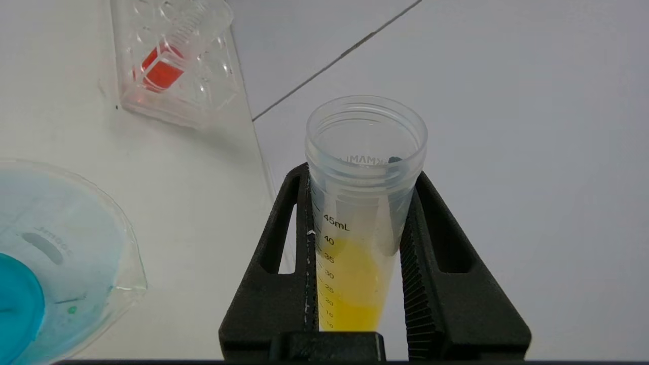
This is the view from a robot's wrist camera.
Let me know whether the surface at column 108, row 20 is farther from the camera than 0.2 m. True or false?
True.

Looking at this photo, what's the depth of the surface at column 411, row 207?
10.8 cm.

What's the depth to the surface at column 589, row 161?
24.5 cm.

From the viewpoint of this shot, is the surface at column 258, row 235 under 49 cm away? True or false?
True.

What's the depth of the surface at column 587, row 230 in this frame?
24.1 cm.

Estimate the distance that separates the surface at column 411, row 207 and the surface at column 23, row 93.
28.9 cm.

